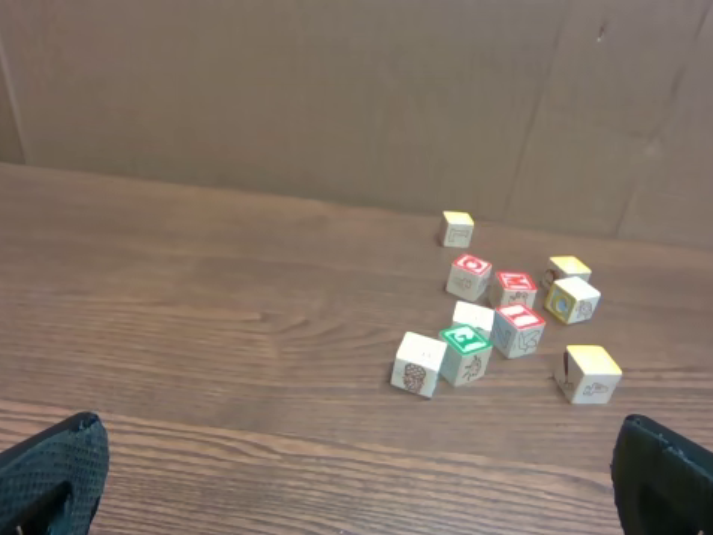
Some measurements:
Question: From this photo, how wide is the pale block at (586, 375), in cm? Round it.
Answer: 4

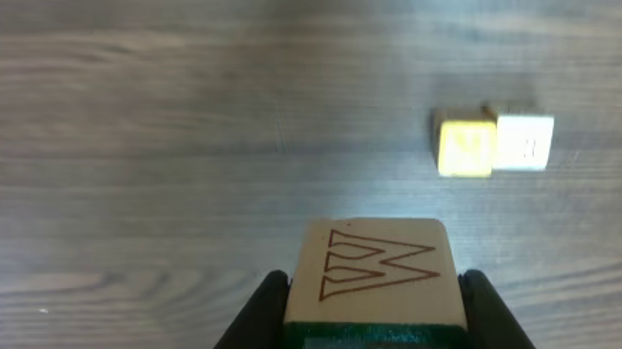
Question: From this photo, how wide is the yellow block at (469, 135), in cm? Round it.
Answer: 3

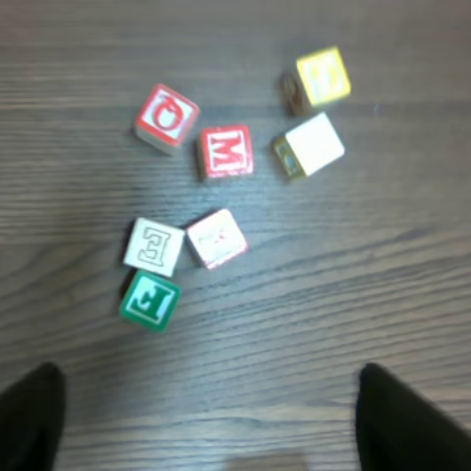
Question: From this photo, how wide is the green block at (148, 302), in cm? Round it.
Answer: 3

